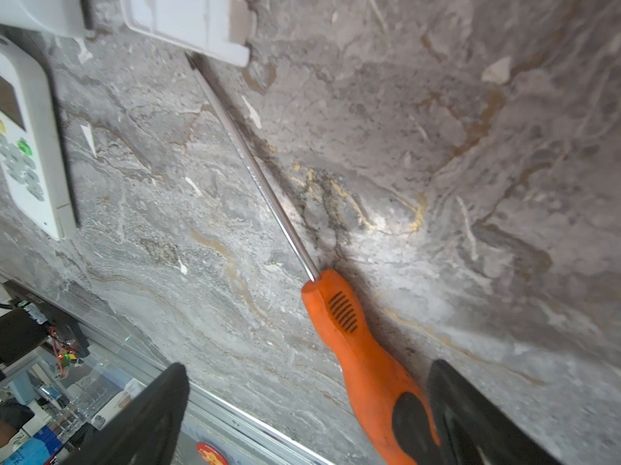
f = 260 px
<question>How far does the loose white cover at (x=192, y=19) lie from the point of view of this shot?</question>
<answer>95 mm</answer>
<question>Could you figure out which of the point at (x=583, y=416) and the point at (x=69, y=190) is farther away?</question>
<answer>The point at (x=69, y=190)</answer>
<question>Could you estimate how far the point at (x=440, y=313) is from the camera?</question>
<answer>107 mm</answer>
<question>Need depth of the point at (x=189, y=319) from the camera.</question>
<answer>205 mm</answer>
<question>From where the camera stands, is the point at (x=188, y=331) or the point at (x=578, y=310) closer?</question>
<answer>The point at (x=578, y=310)</answer>
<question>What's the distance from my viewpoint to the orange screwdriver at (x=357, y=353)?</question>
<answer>110 mm</answer>
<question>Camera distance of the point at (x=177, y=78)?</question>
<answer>111 mm</answer>
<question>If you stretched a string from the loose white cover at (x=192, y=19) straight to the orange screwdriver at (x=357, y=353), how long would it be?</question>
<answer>138 mm</answer>
